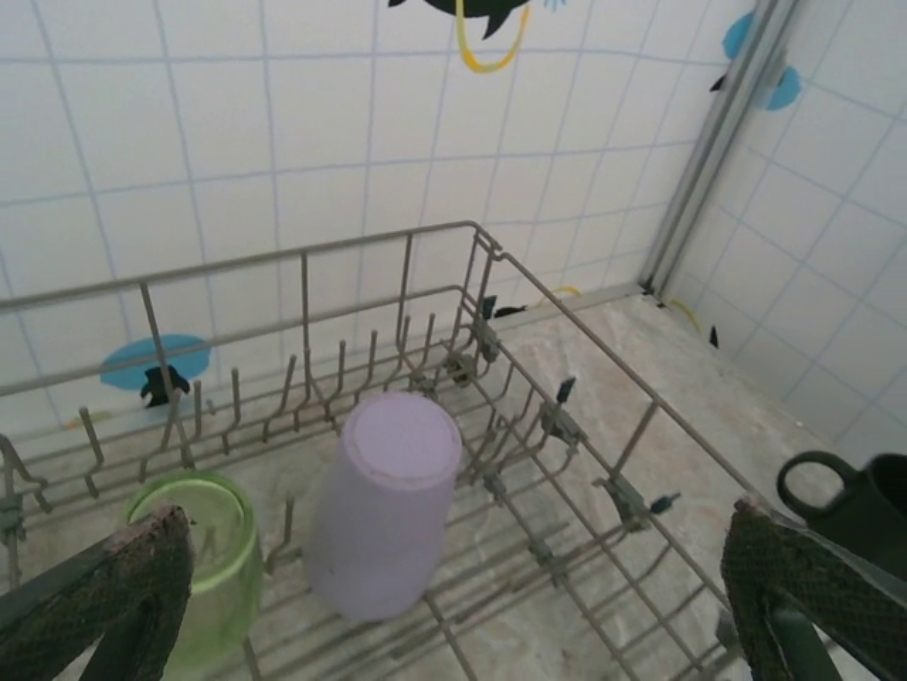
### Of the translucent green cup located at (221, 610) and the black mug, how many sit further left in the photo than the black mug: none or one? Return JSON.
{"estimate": "one"}

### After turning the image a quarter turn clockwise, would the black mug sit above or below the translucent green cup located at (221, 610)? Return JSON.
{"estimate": "below"}

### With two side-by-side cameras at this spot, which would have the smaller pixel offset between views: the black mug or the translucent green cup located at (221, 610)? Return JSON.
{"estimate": "the black mug"}

